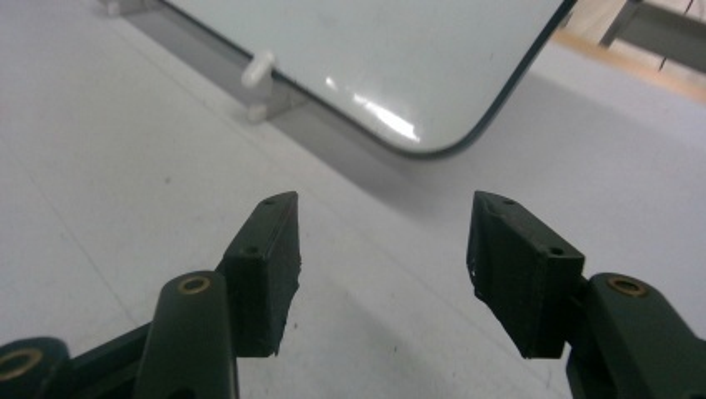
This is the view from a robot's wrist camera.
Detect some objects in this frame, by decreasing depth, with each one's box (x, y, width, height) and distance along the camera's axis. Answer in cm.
white plastic peg: [241, 52, 34, 38], 19.3 cm
white glossy panel: [168, 0, 393, 153], 16.9 cm

